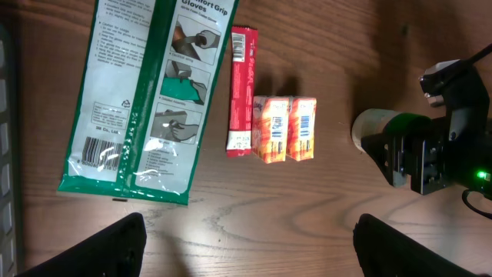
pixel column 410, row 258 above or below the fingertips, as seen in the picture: Below
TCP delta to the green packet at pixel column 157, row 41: Left: 9.4 cm, up: 5.0 cm, forward: 20.8 cm
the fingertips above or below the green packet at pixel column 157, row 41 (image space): Below
